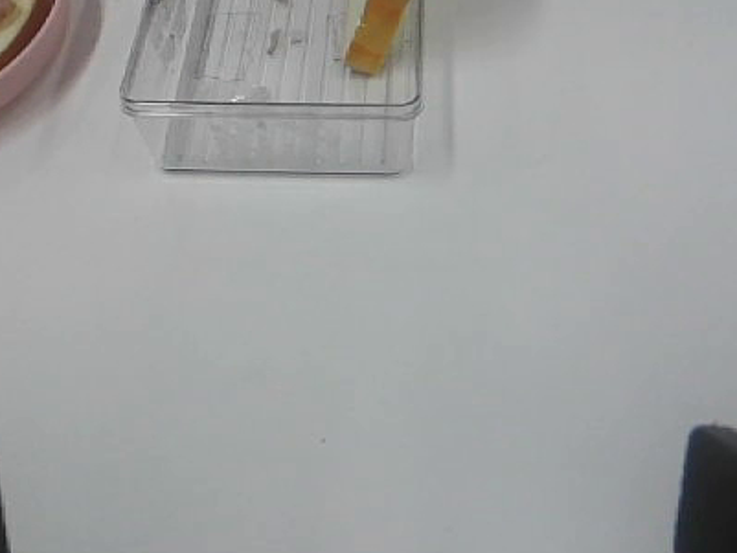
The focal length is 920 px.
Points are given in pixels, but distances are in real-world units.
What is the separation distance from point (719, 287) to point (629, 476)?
94 millimetres

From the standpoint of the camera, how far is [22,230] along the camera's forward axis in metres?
0.407

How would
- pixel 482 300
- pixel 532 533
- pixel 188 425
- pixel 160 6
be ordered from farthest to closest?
pixel 160 6
pixel 482 300
pixel 188 425
pixel 532 533

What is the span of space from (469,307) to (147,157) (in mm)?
170

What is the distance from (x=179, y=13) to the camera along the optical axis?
46.4 cm

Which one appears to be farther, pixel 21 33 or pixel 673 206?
pixel 21 33

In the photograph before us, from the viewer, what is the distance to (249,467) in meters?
0.340

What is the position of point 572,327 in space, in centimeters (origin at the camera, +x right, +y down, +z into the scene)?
(8.1, 2.0, 37.0)

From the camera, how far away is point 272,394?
0.357 meters

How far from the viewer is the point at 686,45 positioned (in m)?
0.460

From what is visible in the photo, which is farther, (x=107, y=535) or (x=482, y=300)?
(x=482, y=300)

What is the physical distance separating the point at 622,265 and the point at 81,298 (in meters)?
0.226

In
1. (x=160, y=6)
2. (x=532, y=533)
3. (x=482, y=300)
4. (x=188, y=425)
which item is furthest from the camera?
(x=160, y=6)

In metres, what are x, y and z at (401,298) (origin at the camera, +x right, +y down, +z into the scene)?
(0.014, 0.009, 0.380)

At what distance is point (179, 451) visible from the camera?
0.344 metres

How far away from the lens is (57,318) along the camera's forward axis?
380 millimetres

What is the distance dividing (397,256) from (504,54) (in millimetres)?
134

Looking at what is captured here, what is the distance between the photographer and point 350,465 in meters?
0.339

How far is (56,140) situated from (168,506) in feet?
0.653

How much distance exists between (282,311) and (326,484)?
3.05 inches

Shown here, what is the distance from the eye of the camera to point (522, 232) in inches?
15.65

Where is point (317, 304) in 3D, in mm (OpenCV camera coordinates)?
(-21, 11, 380)

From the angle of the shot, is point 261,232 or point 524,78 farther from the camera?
point 524,78
